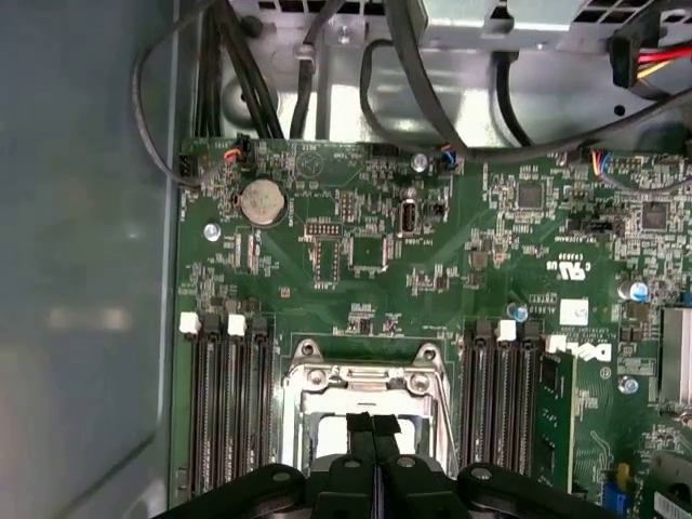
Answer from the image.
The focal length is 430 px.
Operator: Report the depth value at the green motherboard near x=368, y=254. Give it in inches.
Robot: 7.8 inches.
Operator: what is distance of point x=27, y=288 to the camera
Give it in inches.
Robot: 4.3 inches.
Operator: Say which is nearer to the lens: point x=561, y=470 or point x=477, y=487.
Robot: Point x=477, y=487.
